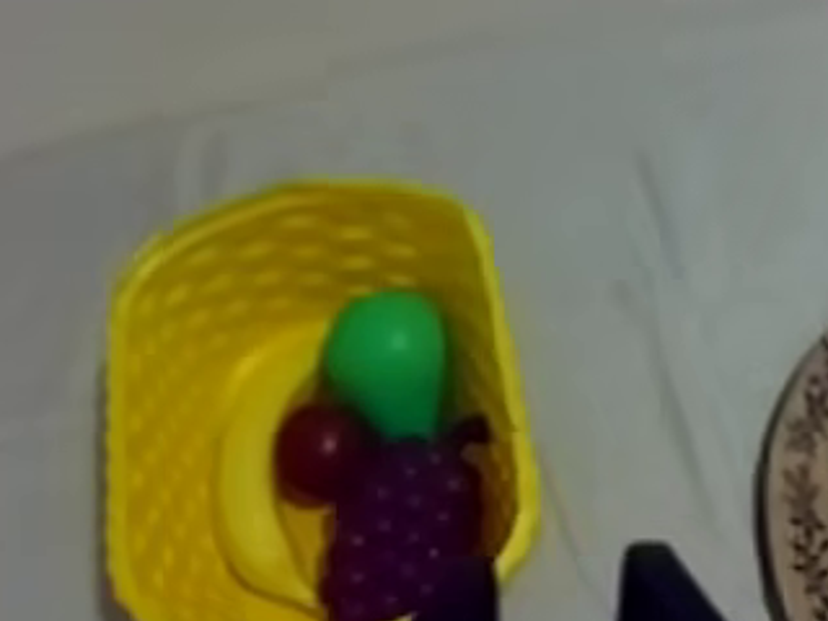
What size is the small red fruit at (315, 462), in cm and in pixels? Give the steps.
Actual span ≈ 5.3 cm
Edge pixels: (297, 500), (344, 407)
Span in pixels = √((344 - 297)² + (500 - 407)²) = 104 px
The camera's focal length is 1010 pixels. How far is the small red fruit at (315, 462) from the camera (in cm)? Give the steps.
Depth = focal length · actual span / span in pixels = 1010 · 5.3 / 104 = 51.5 cm
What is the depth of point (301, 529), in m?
0.496
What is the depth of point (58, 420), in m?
0.552
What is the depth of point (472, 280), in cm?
49.1
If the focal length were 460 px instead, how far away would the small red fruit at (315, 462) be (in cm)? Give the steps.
Depth = focal length · actual span / span in pixels = 460 · 5.3 / 104 = 23.4 cm
